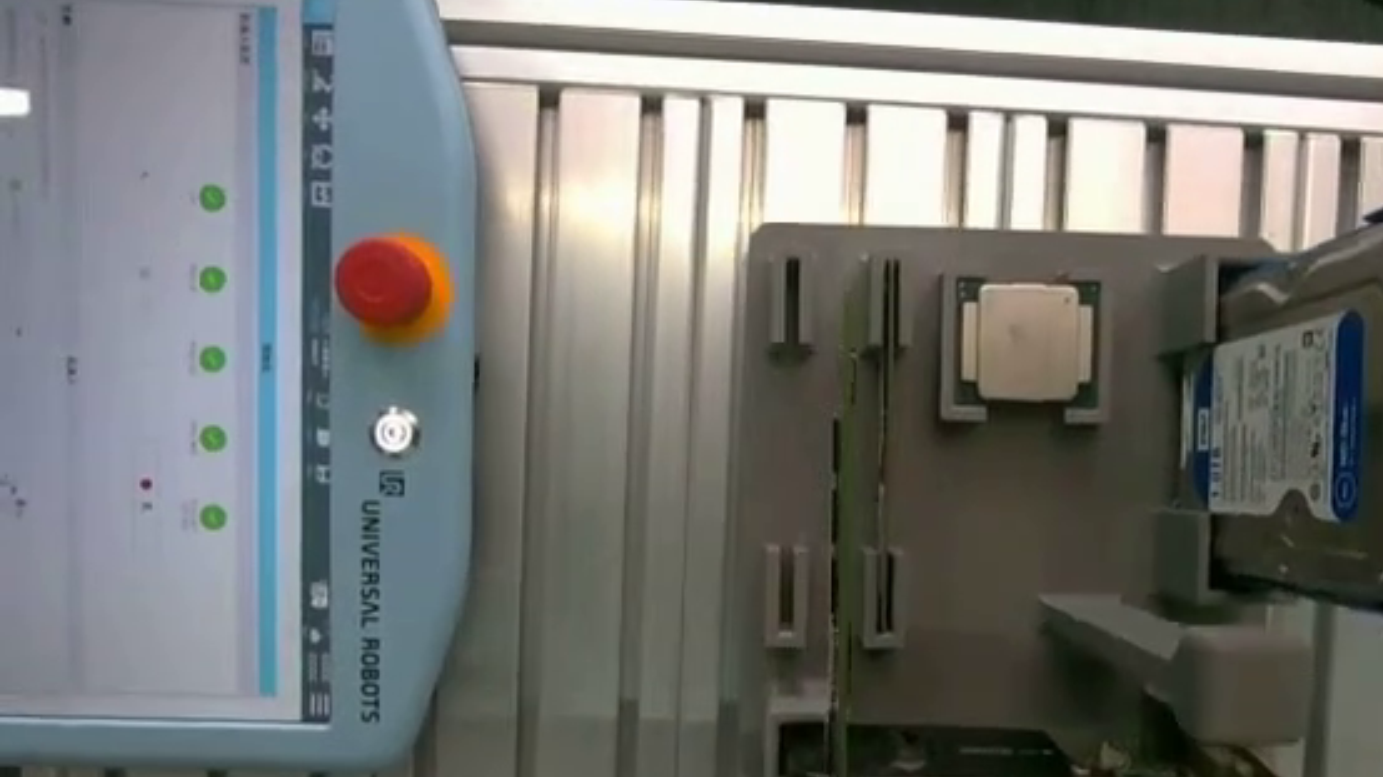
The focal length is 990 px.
**Ignore everything else; how wide is the red button?**
30 millimetres

**please estimate depth for the red button**
321 millimetres

